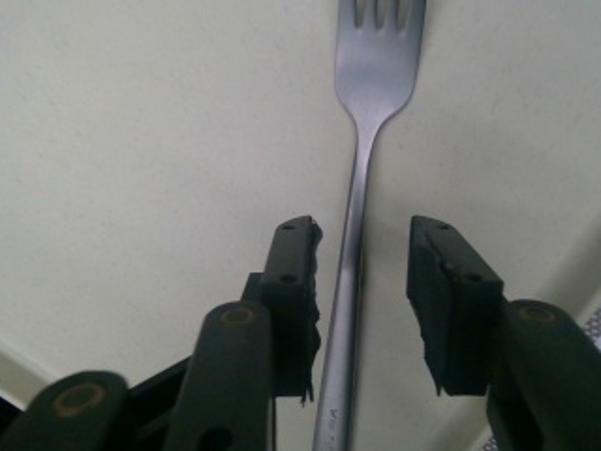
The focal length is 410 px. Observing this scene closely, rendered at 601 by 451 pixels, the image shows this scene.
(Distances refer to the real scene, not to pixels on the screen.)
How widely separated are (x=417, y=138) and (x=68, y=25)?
123 millimetres

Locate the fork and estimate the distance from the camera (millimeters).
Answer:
[361, 170], 125 millimeters

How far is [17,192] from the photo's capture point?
0.530ft

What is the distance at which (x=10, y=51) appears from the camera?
150mm

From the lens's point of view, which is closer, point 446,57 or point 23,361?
point 446,57

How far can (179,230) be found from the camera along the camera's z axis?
0.482 ft

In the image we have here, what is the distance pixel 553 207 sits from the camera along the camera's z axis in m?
0.115

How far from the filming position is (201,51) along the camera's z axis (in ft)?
0.433

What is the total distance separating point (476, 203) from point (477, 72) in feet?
0.124

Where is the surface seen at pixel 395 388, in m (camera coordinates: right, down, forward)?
(0.033, 0.056, 0.138)

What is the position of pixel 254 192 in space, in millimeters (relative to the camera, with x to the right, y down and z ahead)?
(-15, -11, 137)

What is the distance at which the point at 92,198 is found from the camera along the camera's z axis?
6.04 inches

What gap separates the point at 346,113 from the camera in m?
0.124

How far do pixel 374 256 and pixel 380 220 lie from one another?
0.012 meters

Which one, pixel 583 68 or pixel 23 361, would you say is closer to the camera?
pixel 583 68

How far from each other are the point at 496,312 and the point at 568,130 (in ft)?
0.231

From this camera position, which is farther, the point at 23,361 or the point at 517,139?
the point at 23,361

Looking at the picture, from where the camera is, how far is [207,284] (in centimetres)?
14.9
